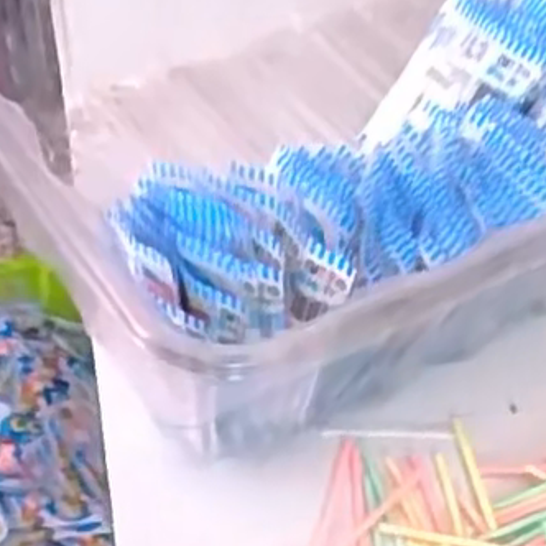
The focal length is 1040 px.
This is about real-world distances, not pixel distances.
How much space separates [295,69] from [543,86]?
165 mm

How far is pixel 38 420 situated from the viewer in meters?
1.12

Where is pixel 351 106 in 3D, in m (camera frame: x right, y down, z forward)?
(0.047, -0.100, 0.640)

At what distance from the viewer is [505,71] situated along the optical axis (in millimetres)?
556

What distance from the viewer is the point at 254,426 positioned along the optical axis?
0.46 m

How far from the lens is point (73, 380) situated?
3.808 feet

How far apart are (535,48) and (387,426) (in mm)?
220

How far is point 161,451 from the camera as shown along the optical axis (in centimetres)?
46.5

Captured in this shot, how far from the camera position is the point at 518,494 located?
0.47 meters

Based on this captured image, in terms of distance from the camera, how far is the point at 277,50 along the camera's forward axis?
2.288 ft

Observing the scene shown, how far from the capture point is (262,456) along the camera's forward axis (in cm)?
46.9

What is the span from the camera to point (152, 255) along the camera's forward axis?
40.1 centimetres

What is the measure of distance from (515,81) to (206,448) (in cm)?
25.7

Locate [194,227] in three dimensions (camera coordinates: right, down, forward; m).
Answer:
(-0.031, -0.018, 0.420)

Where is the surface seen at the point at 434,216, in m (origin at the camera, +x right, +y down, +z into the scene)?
(0.070, -0.024, 0.454)

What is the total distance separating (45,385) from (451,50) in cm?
71.7

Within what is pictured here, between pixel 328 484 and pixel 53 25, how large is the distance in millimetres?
302
